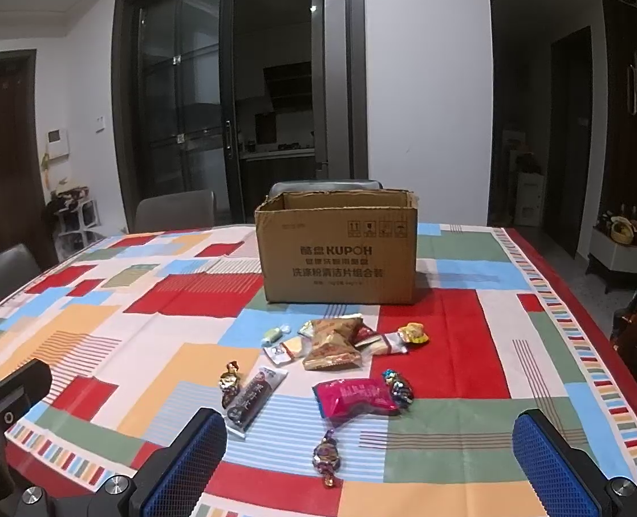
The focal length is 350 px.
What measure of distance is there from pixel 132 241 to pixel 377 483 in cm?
112.4

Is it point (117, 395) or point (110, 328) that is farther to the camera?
point (110, 328)

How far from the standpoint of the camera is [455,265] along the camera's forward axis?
65.0 centimetres

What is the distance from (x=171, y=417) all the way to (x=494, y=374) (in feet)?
1.215

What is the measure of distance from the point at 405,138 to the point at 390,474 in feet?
5.134

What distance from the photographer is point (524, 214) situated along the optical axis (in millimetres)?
3348

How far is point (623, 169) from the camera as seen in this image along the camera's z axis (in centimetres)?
183.8

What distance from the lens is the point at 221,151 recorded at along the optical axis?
194.1 centimetres

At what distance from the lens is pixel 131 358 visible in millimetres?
448

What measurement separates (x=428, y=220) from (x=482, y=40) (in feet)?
3.195

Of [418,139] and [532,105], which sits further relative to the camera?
[532,105]

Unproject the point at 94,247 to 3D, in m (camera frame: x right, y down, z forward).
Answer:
(-0.831, -0.067, 1.111)

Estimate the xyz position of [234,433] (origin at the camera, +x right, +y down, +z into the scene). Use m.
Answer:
(-0.087, 0.167, 0.308)

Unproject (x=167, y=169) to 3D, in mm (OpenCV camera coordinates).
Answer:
(-963, -580, 2050)

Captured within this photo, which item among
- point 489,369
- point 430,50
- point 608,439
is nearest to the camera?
point 608,439

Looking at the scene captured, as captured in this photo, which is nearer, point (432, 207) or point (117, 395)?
point (117, 395)

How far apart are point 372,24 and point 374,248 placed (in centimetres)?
145.0

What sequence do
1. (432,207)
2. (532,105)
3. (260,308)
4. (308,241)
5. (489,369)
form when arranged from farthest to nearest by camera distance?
(532,105)
(432,207)
(260,308)
(308,241)
(489,369)

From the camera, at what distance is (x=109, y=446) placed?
0.294 metres

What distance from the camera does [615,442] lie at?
0.706ft

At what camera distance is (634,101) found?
5.150 ft

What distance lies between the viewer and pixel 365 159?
1.661 m

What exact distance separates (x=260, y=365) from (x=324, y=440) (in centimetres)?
15.8
